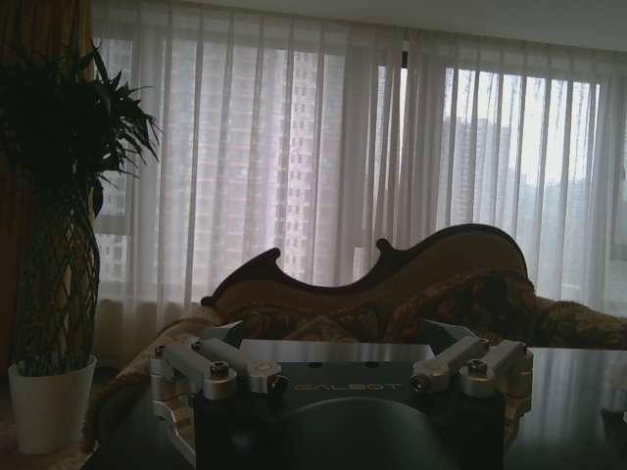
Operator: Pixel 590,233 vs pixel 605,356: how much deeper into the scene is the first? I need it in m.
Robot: 1.99
